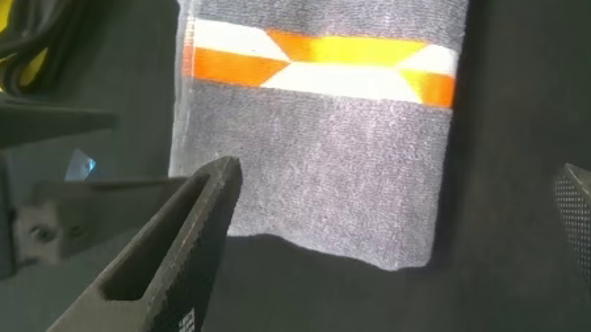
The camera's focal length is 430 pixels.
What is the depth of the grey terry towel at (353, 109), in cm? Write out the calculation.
Actual size ≈ 15.3 cm
Opposite edges: (176, 104), (451, 112)
Size in pixels = √((451 − 176)² + (112 − 104)²) = 275 px
Distance from the camera = focal length × actual size ÷ size in pixels = 430 × 15.3 ÷ 275 = 23.9 cm
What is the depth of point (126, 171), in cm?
31.5
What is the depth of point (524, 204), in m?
0.258
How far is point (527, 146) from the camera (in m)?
0.255
